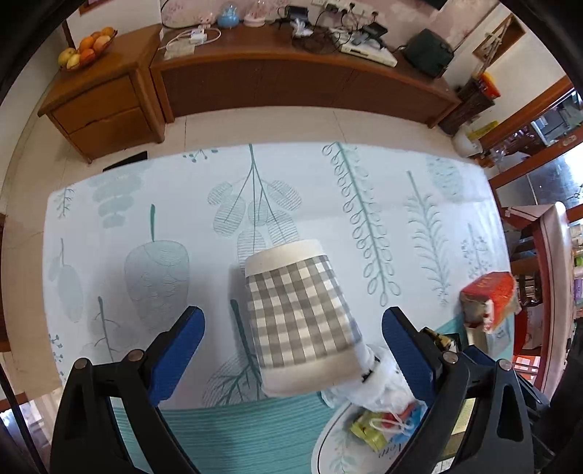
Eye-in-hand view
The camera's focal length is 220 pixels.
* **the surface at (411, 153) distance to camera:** 9.2 in
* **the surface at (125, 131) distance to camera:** 26.5 in
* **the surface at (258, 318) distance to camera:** 4.8 in
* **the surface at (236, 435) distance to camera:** 5.2 in
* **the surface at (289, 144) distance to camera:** 7.7 in
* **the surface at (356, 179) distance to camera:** 8.0 in
